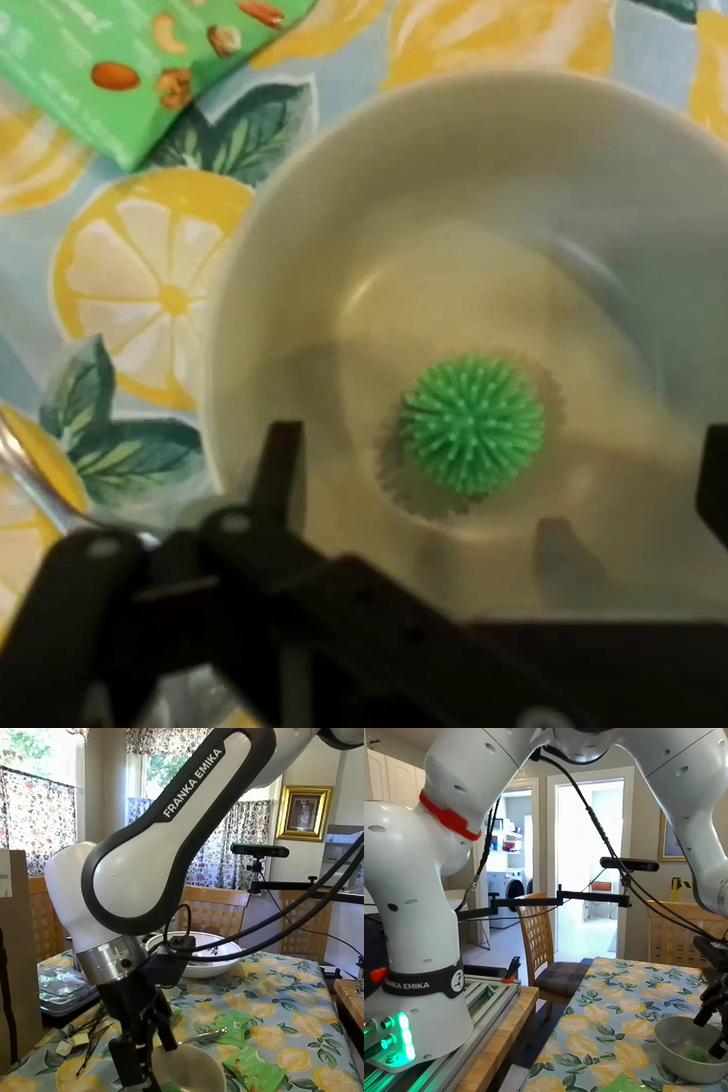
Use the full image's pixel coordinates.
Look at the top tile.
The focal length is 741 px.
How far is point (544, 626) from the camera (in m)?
0.096
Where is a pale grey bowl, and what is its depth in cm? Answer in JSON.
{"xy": [527, 110], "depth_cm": 18.4}
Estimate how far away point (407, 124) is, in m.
0.181
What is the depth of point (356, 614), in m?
0.088
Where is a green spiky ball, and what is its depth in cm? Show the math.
Pixel: (474, 425)
Opposite edges: (435, 484), (507, 361)
Size in the image = sqrt((507 - 435)**2 + (484 - 361)**2) = 143 px
True size ~ 3.9 cm
Distance = focal length * true size / size in the image = 741 * 3.9 / 143 = 20.2 cm
